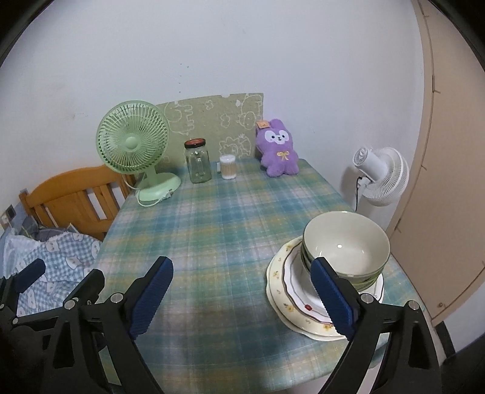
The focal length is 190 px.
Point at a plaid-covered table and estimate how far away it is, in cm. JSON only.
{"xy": [227, 227], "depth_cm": 43.7}
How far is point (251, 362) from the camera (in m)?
0.199
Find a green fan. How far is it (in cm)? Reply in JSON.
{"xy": [133, 142], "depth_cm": 40.0}
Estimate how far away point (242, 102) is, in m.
0.603
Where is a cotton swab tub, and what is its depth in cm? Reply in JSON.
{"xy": [227, 167], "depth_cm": 60.2}
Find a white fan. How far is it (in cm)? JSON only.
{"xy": [382, 176], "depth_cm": 62.6}
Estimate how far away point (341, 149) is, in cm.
76.2
